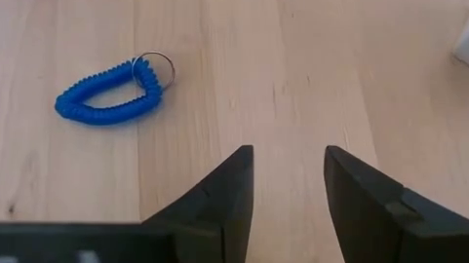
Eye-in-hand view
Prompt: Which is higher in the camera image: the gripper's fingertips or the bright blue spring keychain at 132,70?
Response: the bright blue spring keychain at 132,70

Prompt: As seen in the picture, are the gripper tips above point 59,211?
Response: yes

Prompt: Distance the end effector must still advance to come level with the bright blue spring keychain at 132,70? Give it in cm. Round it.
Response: 9 centimetres

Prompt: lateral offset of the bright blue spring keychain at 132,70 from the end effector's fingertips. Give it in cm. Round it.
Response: left by 8 centimetres

